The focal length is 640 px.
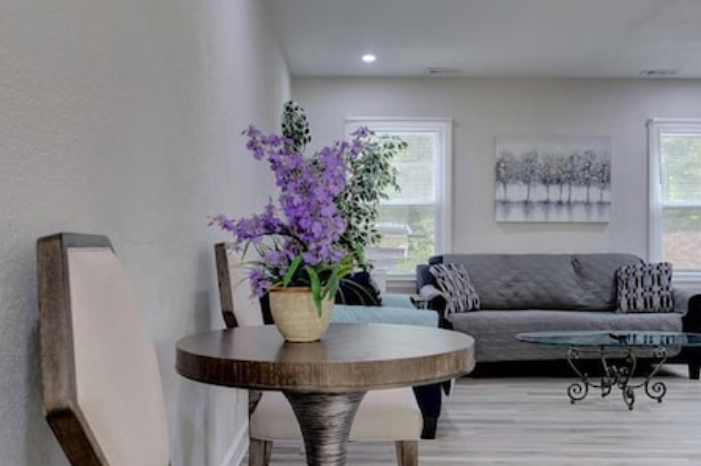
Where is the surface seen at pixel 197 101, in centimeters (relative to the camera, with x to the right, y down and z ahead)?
(-52, -44, 216)

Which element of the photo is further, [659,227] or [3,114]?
[659,227]

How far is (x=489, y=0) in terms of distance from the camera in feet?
14.8

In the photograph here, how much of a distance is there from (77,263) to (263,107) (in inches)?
136

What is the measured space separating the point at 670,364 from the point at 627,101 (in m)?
2.71

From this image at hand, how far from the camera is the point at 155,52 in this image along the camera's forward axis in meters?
1.63

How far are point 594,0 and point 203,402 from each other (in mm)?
3860

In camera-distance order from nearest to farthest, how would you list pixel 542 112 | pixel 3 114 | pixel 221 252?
pixel 3 114 → pixel 221 252 → pixel 542 112

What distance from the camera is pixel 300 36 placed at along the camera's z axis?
206 inches

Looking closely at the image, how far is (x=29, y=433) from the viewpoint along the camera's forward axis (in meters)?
0.88

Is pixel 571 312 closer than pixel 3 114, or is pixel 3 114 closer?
pixel 3 114

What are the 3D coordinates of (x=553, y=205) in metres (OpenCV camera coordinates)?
(2.00, -0.26, 6.51)

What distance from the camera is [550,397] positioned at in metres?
4.48

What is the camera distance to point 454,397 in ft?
14.5

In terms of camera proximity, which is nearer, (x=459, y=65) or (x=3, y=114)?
(x=3, y=114)

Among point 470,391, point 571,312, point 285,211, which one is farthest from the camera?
point 571,312

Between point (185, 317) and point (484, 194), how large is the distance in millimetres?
4989

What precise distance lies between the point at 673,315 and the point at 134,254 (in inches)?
196

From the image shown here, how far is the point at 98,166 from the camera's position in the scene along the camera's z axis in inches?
47.1

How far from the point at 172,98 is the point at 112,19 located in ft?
1.70

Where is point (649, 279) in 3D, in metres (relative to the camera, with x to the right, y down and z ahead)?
(2.57, 0.41, 5.69)

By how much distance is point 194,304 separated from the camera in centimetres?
209

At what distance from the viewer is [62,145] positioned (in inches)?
40.6
